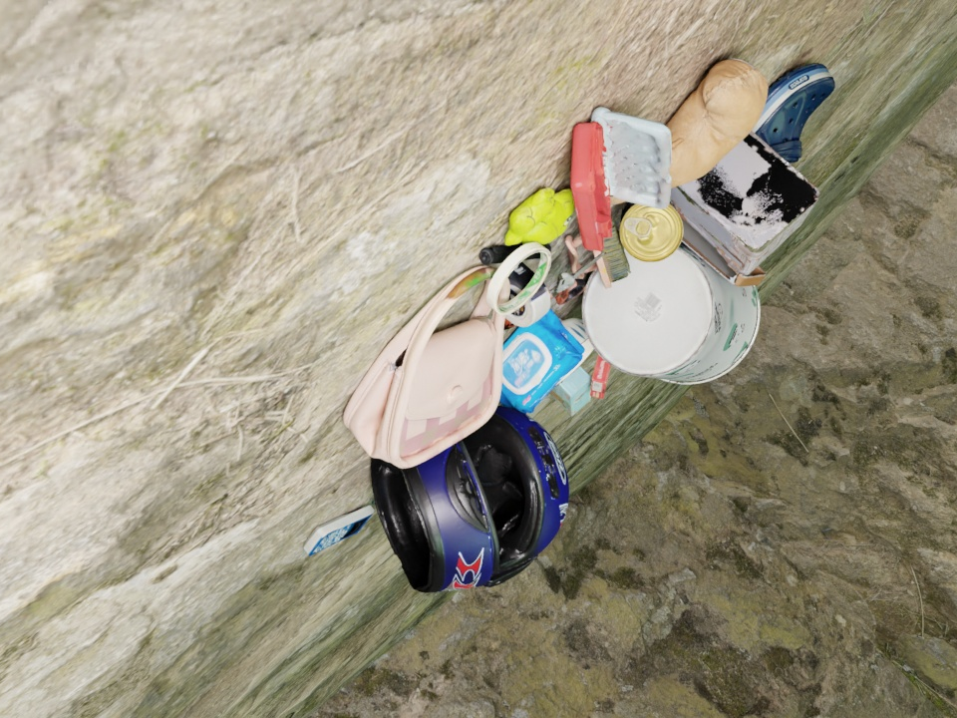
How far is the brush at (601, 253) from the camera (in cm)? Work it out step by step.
Edges: (606, 221), (606, 286)
True span parallel to the image plane ≈ 8.3 cm
Span in pixels = 286 − 221 = 65 px
Focal length ≈ 910 px
Distance = focal length × true span / span in pixels = 910 × 8.3 / 65 = 116.2 cm
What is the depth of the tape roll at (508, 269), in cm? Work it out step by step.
Edges: (534, 242), (502, 316)
True span parallel to the image plane ≈ 8.5 cm
Span in pixels = √((534 − 502)² + (316 − 242)²) = 81 px
Distance = focal length × true span / span in pixels = 910 × 8.5 / 81 = 95.5 cm
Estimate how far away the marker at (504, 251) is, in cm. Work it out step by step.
Edges: (480, 262), (537, 253)
True span parallel to the image plane ≈ 6.3 cm
Span in pixels = √((537 − 480)² + (262 − 253)²) = 58 px
Distance = focal length × true span / span in pixels = 910 × 6.3 / 58 = 98.8 cm
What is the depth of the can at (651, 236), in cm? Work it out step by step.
Edges: (618, 232), (683, 232)
True span parallel to the image plane ≈ 8.1 cm
Span in pixels = 683 − 618 = 65 px
Distance = focal length × true span / span in pixels = 910 × 8.1 / 65 = 113.4 cm
